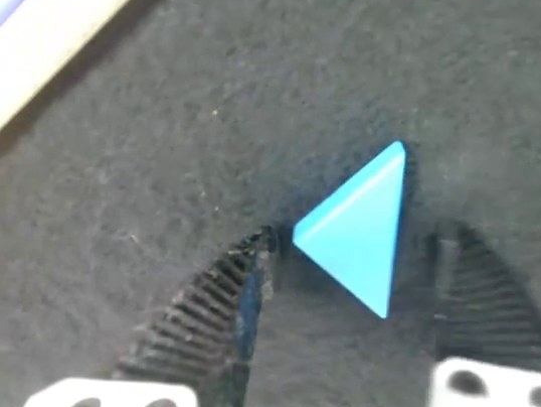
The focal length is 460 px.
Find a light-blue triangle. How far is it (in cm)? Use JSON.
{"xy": [358, 230], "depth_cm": 10.5}
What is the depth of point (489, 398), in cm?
7.3
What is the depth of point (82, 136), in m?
0.11
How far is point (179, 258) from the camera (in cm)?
12.3
